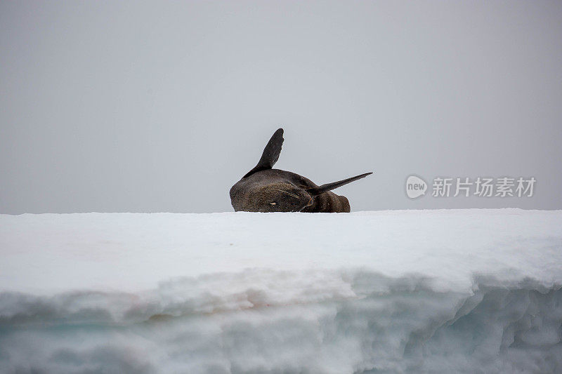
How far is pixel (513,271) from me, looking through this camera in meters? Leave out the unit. 2.43
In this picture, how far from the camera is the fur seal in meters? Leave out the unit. 4.32
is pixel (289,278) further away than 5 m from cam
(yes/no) No
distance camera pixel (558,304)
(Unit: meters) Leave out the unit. 2.55
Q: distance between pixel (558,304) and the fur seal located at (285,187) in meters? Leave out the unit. 2.16
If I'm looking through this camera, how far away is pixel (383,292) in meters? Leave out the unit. 2.28
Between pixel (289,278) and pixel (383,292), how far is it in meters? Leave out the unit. 0.36
